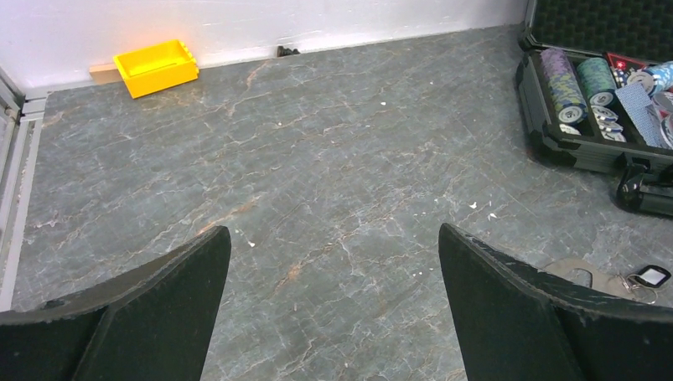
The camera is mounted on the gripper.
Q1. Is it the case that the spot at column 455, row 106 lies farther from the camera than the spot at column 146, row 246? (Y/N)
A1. Y

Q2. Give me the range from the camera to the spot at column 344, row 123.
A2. Seen from the camera, the spot at column 344, row 123 lies at a depth of 0.513m.

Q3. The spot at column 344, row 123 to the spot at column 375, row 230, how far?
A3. The 3D distance between the spot at column 344, row 123 and the spot at column 375, row 230 comes to 0.174m.

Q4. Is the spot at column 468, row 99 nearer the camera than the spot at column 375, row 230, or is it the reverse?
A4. From the camera's viewpoint, the closer of the spot at column 468, row 99 and the spot at column 375, row 230 is the spot at column 375, row 230.

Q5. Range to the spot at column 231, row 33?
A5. The spot at column 231, row 33 lies at roughly 0.574m from the camera.

